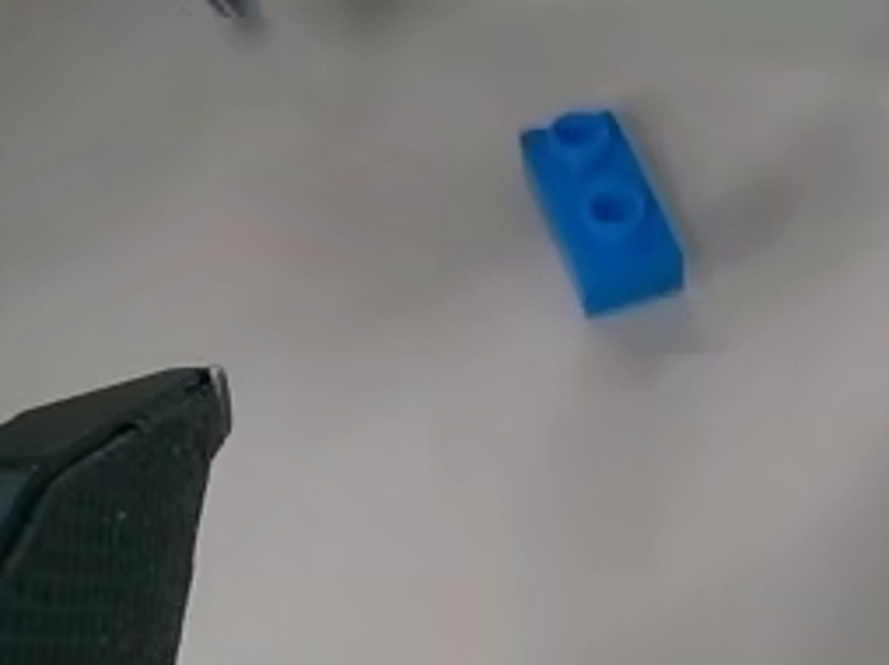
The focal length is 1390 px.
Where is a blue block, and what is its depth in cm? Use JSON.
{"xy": [607, 225], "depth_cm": 20.7}
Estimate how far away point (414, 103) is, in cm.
24.9
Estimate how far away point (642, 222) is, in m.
0.205
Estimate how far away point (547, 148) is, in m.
0.218
